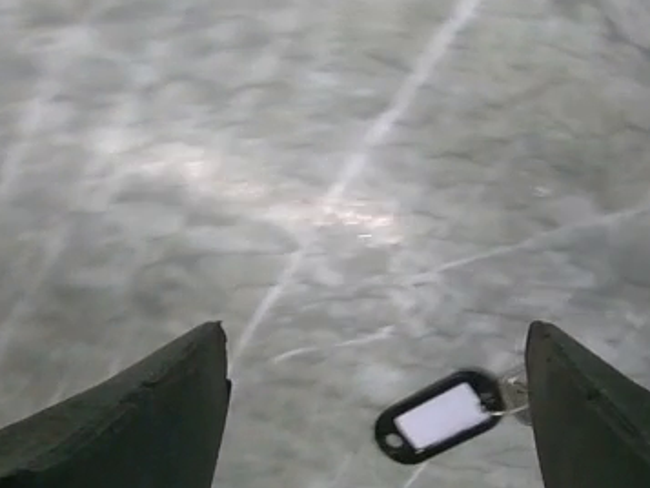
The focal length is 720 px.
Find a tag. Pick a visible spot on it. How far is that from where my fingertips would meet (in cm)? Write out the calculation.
Where the fingertips would meet: at (373, 340), depth ≈ 14.9 cm
Tag: at (456, 408), depth ≈ 23.2 cm
Ahead = object depth − fingertip depth = 23.2 − 14.9 = 8.3 cm
Right of the fingertips ≈ 2.4 cm
Down from the fingertips ≈ 3.3 cm
Total distance = √(ahead² + right² + down²) = √(8.3² + 2.4² + 3.3²) = 9.2 cm
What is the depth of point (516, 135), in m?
0.206
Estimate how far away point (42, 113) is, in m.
0.244
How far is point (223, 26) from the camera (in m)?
0.219
